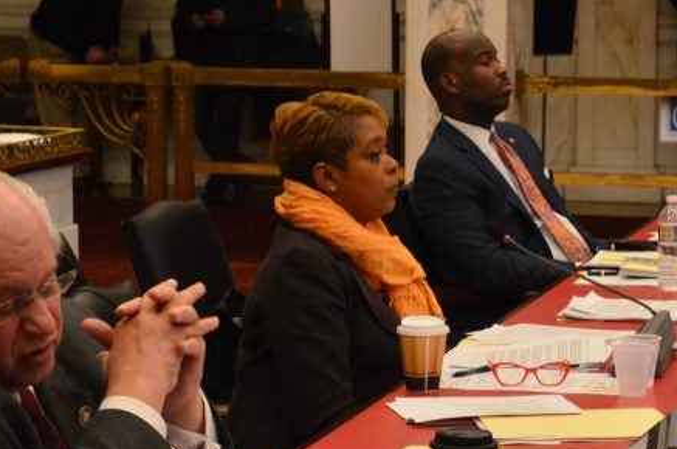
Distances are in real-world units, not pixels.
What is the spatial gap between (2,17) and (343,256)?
385 inches

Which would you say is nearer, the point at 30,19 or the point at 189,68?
the point at 189,68

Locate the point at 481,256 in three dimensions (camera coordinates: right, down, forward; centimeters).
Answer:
(41, 9, 577)

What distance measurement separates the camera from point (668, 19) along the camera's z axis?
40.4 ft

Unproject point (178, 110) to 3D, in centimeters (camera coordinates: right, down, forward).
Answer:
(-84, -60, 1061)

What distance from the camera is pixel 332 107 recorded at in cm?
460

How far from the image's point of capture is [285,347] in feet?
13.7

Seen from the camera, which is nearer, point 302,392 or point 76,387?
point 76,387

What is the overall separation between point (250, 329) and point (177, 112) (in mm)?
6410

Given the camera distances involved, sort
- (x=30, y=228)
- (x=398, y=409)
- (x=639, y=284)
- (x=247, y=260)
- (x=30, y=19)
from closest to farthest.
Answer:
(x=30, y=228)
(x=398, y=409)
(x=639, y=284)
(x=247, y=260)
(x=30, y=19)

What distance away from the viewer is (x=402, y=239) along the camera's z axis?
19.0 ft

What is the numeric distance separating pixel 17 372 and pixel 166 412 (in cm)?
31

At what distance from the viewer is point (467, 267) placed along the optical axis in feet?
19.0

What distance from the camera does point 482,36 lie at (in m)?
6.21

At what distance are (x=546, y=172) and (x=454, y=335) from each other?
1230 mm

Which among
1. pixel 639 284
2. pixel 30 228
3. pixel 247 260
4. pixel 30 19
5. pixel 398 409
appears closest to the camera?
pixel 30 228

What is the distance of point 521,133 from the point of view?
21.5ft

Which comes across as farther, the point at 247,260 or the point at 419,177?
the point at 247,260

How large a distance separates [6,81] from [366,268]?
6734mm

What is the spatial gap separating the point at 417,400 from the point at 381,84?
6.46m

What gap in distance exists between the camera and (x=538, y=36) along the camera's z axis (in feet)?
35.3

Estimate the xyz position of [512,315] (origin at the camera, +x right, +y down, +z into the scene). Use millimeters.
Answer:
(410, 214, 4700)

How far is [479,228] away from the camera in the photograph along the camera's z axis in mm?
5869
